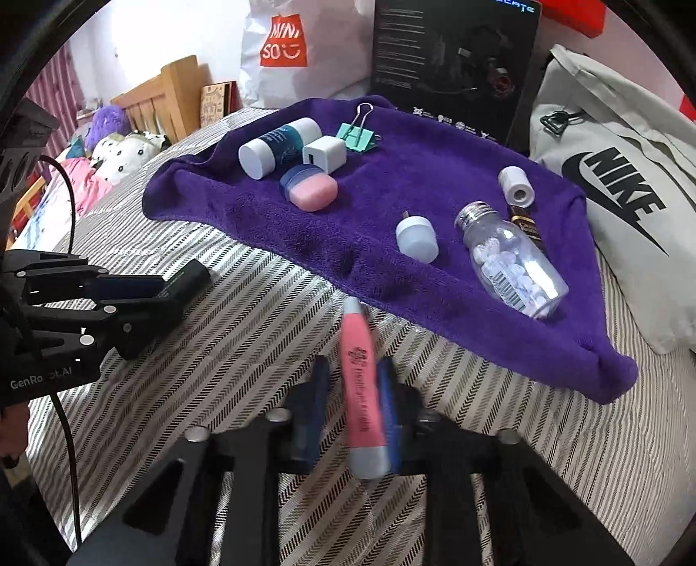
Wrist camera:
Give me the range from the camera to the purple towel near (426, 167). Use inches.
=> 9.0 inches
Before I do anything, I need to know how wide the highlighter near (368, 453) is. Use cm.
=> 1.5 centimetres
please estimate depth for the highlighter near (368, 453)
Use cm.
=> 9.6 centimetres
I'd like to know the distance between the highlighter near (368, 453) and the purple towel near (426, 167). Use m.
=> 0.237 metres
